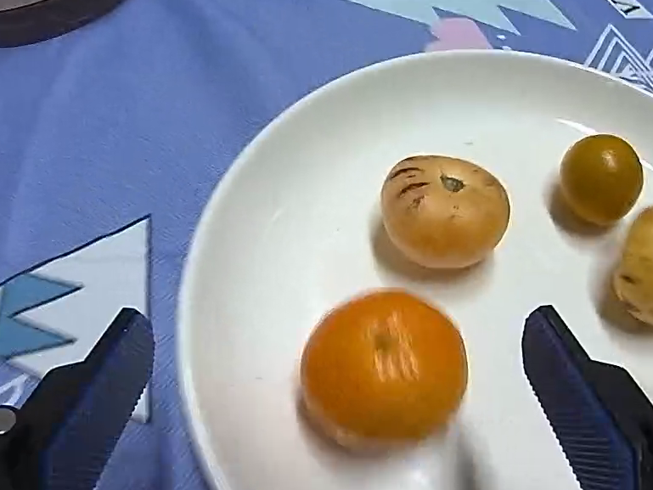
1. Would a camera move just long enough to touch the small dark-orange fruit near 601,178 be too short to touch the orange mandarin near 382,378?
No
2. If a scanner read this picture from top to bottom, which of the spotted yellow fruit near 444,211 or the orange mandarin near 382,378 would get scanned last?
The orange mandarin
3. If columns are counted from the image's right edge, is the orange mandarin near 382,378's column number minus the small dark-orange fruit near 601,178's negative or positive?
Positive
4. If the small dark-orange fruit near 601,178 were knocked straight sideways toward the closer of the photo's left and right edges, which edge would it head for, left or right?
Right
